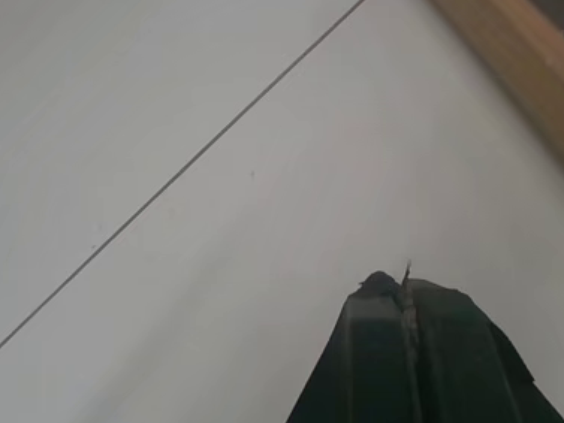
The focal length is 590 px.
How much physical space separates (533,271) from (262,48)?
0.409ft

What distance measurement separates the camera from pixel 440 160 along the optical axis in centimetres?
15.9

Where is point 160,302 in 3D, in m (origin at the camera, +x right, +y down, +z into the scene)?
(-0.029, 0.023, 0.148)

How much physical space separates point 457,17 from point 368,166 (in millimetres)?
61

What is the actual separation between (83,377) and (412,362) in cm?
9.5

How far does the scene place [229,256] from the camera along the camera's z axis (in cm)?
15.3

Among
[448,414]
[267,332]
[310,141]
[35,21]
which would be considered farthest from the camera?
[35,21]

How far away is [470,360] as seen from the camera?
0.215ft

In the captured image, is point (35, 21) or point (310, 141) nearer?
point (310, 141)

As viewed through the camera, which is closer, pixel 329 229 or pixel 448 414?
pixel 448 414

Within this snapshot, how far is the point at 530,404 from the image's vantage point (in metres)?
0.063

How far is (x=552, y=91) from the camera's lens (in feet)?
0.457

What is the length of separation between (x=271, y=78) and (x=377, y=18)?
0.046m

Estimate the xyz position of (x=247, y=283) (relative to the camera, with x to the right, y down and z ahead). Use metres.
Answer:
(-0.008, 0.018, 0.146)

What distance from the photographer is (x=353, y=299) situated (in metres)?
0.084

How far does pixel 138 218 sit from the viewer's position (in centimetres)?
16.8

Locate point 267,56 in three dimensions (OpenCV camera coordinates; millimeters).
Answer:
(-5, -53, 207)

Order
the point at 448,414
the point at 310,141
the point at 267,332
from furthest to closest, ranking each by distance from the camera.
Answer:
the point at 310,141 > the point at 267,332 > the point at 448,414

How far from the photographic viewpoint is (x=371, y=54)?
0.196 meters

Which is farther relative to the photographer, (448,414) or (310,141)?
(310,141)

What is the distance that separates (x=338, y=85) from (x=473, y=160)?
0.053 meters

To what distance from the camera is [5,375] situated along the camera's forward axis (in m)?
0.143
